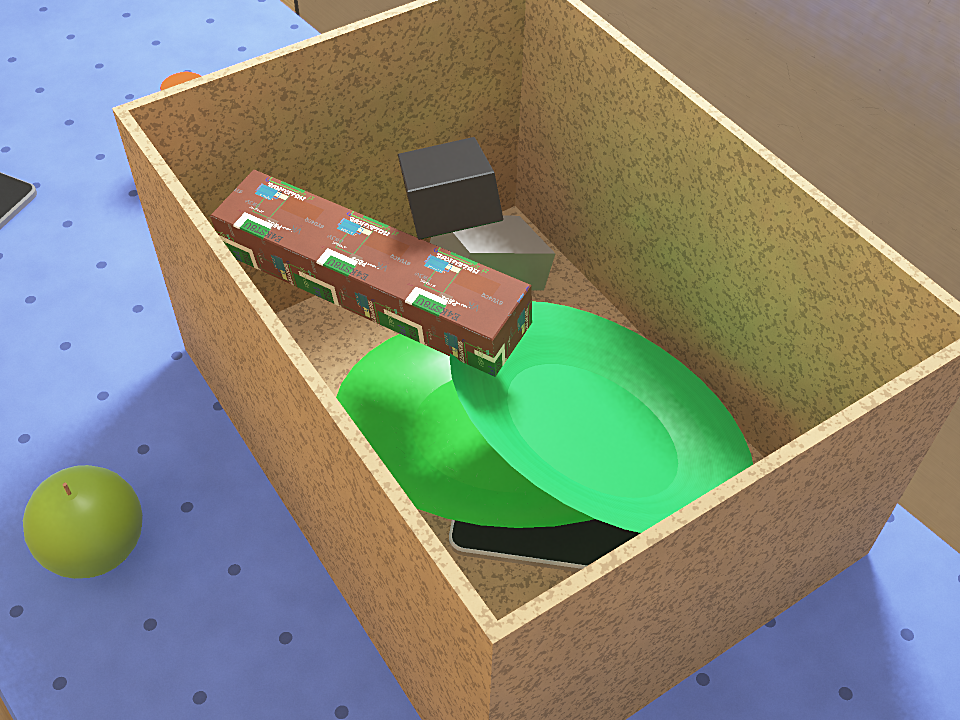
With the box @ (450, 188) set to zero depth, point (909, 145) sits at 11.3 inches.
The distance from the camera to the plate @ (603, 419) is 26.4 inches.
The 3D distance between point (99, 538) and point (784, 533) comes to 15.5 inches.
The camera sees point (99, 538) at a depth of 25.6 inches.
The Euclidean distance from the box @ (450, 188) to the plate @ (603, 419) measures 6.7 inches.
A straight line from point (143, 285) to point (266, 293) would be 4.4 inches long.
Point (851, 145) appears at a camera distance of 38.0 inches.
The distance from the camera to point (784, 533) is 22.2 inches.
